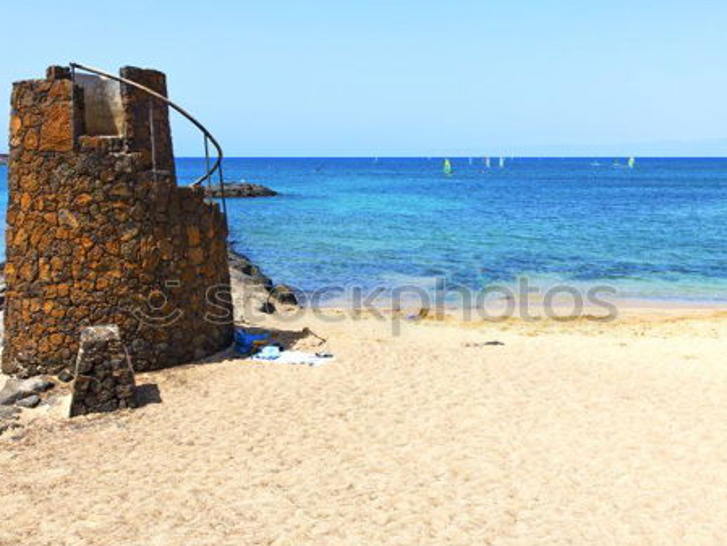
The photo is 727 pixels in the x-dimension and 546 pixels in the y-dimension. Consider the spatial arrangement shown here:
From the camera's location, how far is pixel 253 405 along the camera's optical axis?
29.1ft

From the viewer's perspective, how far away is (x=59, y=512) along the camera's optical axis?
6.05m

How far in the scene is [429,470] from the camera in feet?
22.9

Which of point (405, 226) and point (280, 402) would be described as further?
point (405, 226)

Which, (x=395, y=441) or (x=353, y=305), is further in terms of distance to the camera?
(x=353, y=305)

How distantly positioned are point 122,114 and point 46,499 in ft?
19.0

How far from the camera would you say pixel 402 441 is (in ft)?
25.5

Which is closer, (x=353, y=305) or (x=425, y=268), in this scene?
(x=353, y=305)

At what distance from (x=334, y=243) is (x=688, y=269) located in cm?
1480

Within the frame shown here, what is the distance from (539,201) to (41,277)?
180 feet

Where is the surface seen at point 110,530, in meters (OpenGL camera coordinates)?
(-2.22, -2.27, -5.75)

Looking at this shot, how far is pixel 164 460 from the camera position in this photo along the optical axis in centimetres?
717

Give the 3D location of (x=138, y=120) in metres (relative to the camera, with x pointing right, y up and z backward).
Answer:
(-3.31, 2.23, -9.93)

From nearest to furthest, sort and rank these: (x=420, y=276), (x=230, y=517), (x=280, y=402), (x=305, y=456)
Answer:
(x=230, y=517), (x=305, y=456), (x=280, y=402), (x=420, y=276)

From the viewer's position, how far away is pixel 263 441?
772 cm

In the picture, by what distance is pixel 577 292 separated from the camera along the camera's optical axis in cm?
1976

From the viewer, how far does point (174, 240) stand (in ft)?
32.8

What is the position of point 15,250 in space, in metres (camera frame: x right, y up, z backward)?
(-4.95, 0.31, -9.54)

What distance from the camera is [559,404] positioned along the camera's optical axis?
917cm

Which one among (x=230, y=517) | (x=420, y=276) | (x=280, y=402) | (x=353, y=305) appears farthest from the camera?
(x=420, y=276)

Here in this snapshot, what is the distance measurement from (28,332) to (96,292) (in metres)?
1.15

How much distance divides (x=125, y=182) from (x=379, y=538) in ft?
20.7

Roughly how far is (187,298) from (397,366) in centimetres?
357
